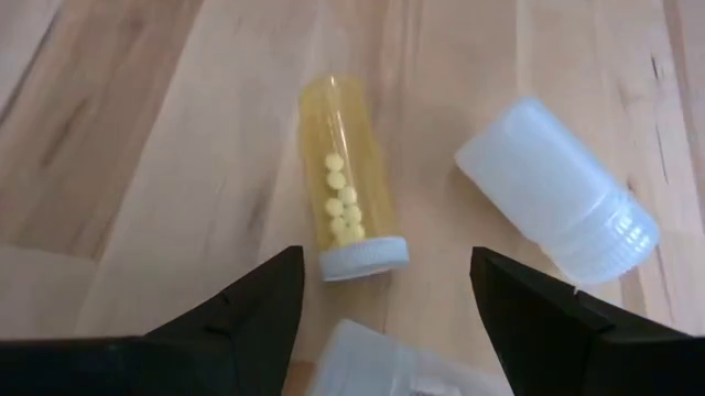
Input: wondering how long the pale white bottle located at (556, 189) is
I need it in inches. A rough figure will do.
Output: 2
Input: What's the range from the camera to the yellowish bottle located at (344, 188)? I need it in inches. A rough figure will do.
Output: 4
